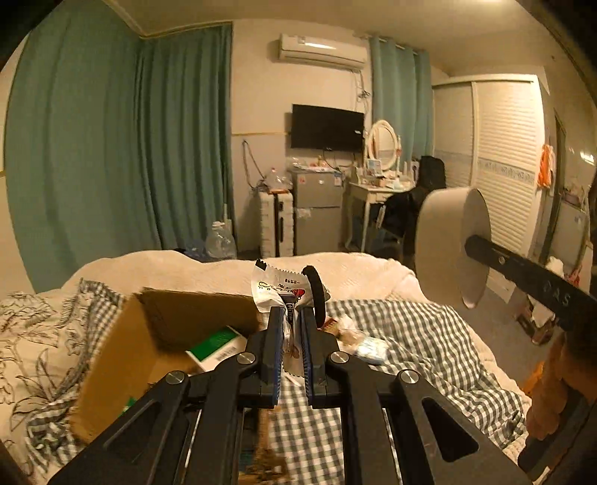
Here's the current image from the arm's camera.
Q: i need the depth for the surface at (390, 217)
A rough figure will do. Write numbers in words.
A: One hundred sixty-seven centimetres
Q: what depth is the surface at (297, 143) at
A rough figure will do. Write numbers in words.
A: One hundred ninety-two centimetres
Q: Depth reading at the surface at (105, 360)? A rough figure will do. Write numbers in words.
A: Twenty-one centimetres
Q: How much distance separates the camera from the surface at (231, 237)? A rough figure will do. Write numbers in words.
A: One hundred eighty centimetres
